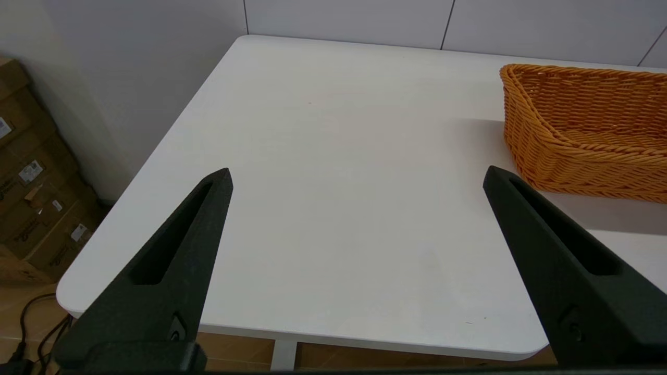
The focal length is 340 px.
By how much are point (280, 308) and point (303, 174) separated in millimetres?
168

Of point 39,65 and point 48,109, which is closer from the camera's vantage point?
point 39,65

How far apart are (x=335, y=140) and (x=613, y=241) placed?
33.8 cm

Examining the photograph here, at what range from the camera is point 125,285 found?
7.1cm

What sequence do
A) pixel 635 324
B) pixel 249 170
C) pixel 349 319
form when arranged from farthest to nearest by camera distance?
pixel 249 170
pixel 349 319
pixel 635 324

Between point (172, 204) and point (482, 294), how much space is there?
321 millimetres

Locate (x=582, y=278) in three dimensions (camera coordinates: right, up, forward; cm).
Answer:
(5.5, -1.9, 7.5)

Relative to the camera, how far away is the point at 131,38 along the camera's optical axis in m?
0.69

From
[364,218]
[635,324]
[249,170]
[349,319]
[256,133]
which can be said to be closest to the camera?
[635,324]

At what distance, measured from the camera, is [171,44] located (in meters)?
0.70

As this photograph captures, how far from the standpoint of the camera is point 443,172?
42.5cm

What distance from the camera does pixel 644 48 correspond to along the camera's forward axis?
0.66 meters

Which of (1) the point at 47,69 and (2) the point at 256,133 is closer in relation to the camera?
(2) the point at 256,133

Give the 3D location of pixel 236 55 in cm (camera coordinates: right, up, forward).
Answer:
(-18.4, 24.7, 60.3)

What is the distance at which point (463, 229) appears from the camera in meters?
0.36

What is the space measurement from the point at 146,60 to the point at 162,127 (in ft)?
0.59

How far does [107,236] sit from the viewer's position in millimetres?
320

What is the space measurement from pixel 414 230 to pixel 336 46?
0.46 m

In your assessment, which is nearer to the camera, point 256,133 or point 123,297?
point 123,297

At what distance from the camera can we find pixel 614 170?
368 mm

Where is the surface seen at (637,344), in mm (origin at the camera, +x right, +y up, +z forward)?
(55, -28, 62)

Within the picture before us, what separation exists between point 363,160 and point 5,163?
0.87 meters

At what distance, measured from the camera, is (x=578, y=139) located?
0.51 meters
